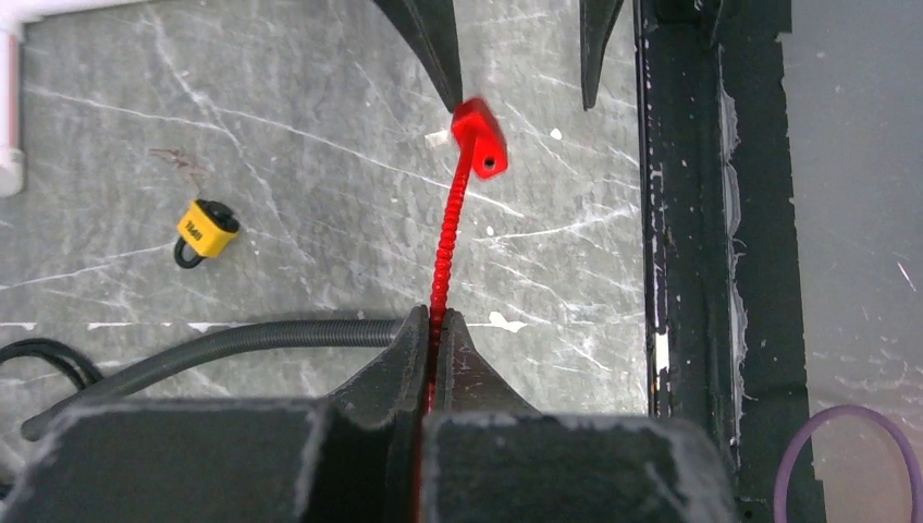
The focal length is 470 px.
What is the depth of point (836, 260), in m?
0.39
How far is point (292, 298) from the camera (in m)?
0.45
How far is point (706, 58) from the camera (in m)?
0.41
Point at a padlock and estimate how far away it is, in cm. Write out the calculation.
Position in the image: (209, 226)
Endpoints: (175, 260), (226, 206)
Span in pixels = √((226 - 175)² + (260 - 206)²) = 74 px
Physical span ≈ 7.5 cm
Depth = focal length · physical span / span in pixels = 470 · 7.5 / 74 = 47.6 cm
